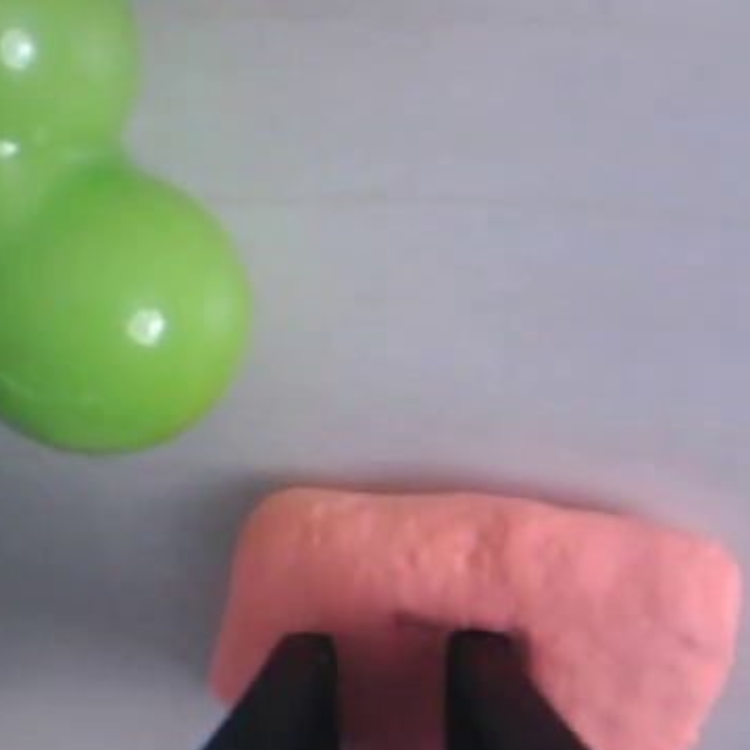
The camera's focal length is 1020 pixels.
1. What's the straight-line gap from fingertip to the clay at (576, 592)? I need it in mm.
26 mm
